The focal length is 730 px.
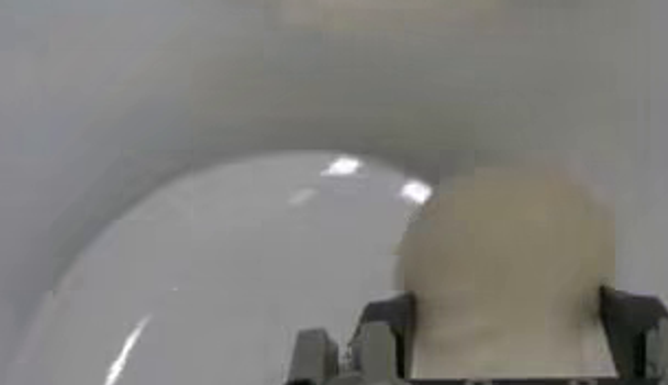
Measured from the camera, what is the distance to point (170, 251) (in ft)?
1.472

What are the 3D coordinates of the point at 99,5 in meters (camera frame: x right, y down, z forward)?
(-0.136, -0.112, 0.459)

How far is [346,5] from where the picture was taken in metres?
0.290

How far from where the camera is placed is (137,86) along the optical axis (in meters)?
0.461

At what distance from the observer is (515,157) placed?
19.59 inches

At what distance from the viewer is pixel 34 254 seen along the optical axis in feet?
1.482

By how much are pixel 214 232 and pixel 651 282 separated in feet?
1.028

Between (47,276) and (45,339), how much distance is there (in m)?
0.038

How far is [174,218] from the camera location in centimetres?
44.1

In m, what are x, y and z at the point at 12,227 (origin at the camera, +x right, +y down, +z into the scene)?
(-0.176, 0.018, 0.450)

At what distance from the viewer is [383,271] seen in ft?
1.560

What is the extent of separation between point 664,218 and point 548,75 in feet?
0.467

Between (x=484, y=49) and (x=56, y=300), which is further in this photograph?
(x=484, y=49)

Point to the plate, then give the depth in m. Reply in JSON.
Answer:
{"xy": [165, 344], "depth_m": 0.455}

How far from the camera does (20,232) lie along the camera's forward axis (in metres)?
0.451

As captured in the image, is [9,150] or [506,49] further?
[506,49]

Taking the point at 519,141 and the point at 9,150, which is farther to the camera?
the point at 519,141

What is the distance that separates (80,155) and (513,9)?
0.295m
